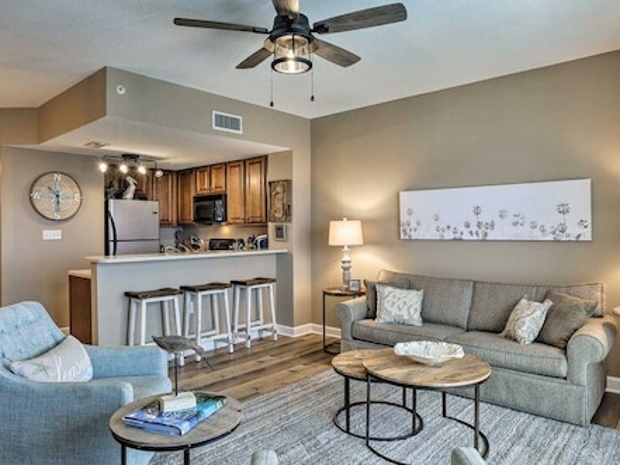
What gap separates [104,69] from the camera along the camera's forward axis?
393cm

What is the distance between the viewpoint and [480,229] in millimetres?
4385

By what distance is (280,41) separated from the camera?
2600 mm

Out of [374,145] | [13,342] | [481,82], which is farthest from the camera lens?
[374,145]

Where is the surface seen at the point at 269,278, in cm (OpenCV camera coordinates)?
(-50, 57, 551)

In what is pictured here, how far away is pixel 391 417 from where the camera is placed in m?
3.19

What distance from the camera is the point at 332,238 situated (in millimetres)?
5011

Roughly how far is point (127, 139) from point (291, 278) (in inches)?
97.2

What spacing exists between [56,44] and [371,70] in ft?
8.39

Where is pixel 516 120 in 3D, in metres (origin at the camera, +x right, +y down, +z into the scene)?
(1.91, -1.04, 4.18)

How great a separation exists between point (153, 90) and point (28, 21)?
1234mm

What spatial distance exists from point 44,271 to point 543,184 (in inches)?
221

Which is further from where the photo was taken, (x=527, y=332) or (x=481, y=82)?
(x=481, y=82)

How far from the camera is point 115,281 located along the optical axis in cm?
428

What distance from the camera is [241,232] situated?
6984mm

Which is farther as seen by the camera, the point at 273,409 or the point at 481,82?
the point at 481,82

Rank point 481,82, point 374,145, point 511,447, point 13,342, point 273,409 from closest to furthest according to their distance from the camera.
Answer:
point 13,342, point 511,447, point 273,409, point 481,82, point 374,145

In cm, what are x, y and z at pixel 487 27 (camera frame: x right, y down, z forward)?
(126, -146, 323)

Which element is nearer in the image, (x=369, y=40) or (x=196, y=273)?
(x=369, y=40)

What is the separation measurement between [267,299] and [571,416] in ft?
11.5

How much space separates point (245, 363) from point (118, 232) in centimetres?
292

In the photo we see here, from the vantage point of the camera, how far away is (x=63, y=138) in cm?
481

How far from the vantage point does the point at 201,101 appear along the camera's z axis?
4.61 metres
